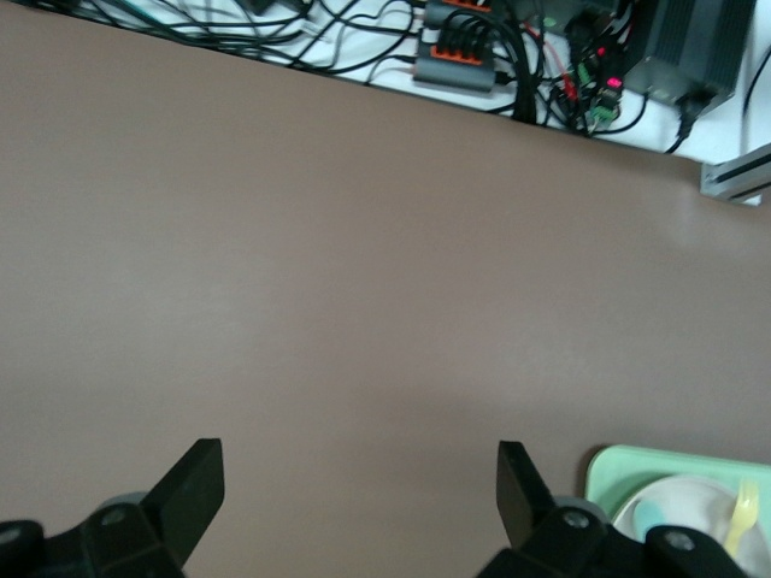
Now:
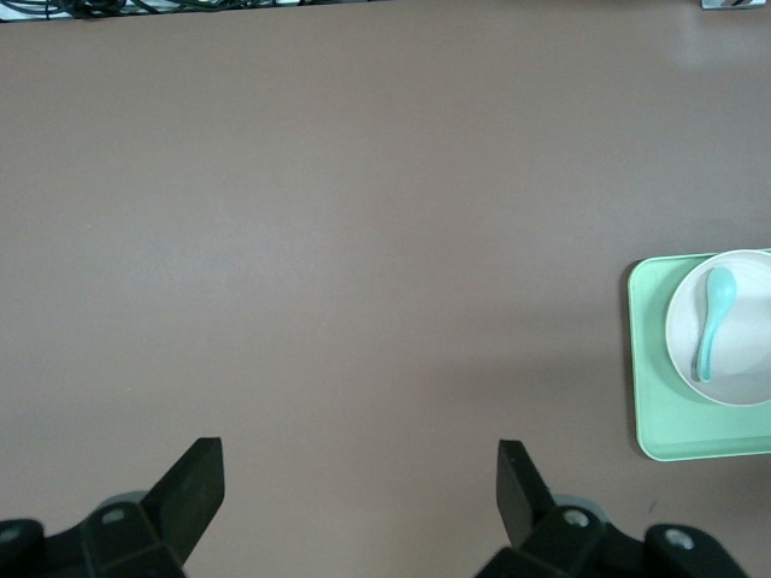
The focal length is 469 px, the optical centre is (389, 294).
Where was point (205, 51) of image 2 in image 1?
[166, 83]
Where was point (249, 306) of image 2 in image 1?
[122, 395]
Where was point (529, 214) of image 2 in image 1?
[492, 362]
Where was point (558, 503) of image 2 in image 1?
on the gripper
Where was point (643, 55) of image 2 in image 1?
[640, 222]
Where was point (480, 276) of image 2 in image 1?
[420, 422]
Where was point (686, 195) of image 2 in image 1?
[663, 380]
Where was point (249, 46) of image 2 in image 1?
[220, 93]
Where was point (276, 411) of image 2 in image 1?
hidden
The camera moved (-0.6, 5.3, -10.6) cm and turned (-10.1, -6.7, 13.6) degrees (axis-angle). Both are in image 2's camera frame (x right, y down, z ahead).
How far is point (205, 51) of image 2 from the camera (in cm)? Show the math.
Match in image 1: (166, 83)
Lens distortion: small
Corrected for the turn = (166, 83) rotated by (10.1, 6.7, -13.6) degrees = (160, 47)
Shift in x = 160 - 205 = -45 px
Pixels from centre = 160 - 389 = -229 px
Depth = (focal length * move right - pixels from centre * move ahead) / shift = (469 * (-0.6) - (-229) * (-10.6)) / (-45) = (-281.4 - 2427.4) / (-45) = -2708.8 / (-45) = 60.2 cm
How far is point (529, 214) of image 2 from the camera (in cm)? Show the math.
Match in image 1: (492, 362)
Lens distortion: small
Corrected for the turn = (492, 362) rotated by (10.1, 6.7, -13.6) degrees = (554, 247)
Shift in y = 247 - 214 = 33 px
Pixels from centre = 247 - 294 = -47 px
Depth = (focal length * move down - pixels from centre * move ahead) / shift = (469 * 5.3 - (-47) * (-10.6)) / 33 = (2485.7 - 498.2) / 33 = 1987.5 / 33 = 60.2 cm
